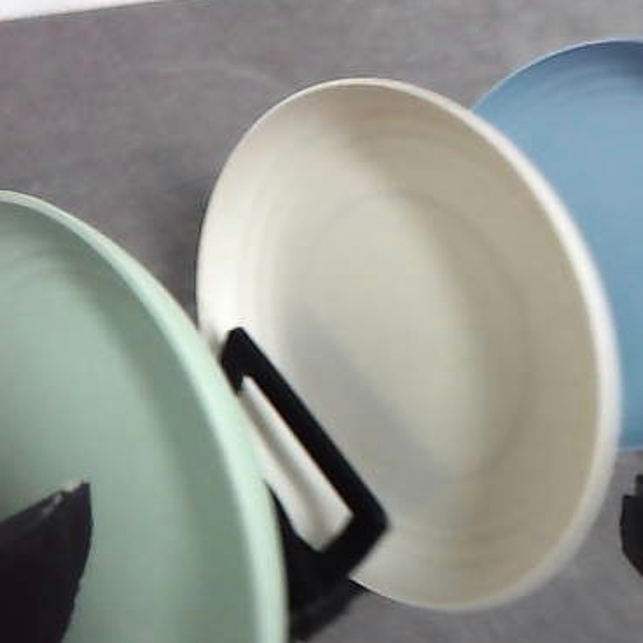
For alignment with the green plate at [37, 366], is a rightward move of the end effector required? no
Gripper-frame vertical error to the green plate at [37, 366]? down 1.1 inches
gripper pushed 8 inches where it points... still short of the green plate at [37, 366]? no
